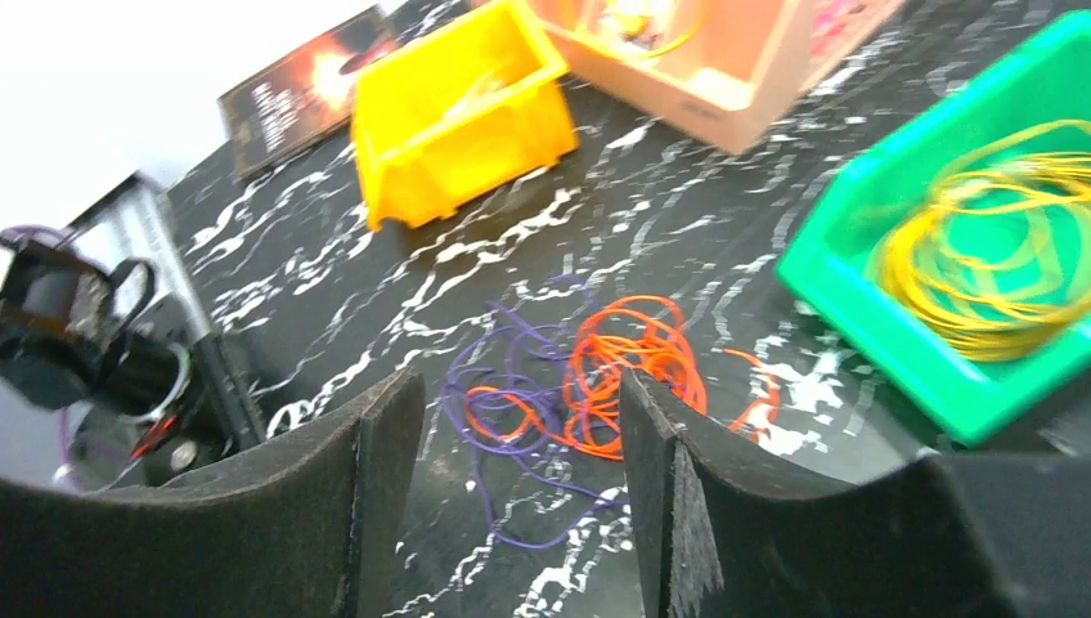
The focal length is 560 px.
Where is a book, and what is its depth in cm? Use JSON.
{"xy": [286, 108], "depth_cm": 58.5}
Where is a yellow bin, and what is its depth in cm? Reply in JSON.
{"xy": [459, 116], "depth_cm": 37.6}
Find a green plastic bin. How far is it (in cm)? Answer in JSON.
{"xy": [1032, 90], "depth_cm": 28.1}
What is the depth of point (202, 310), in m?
0.48
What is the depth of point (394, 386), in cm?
12.4
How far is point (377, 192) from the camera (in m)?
0.40
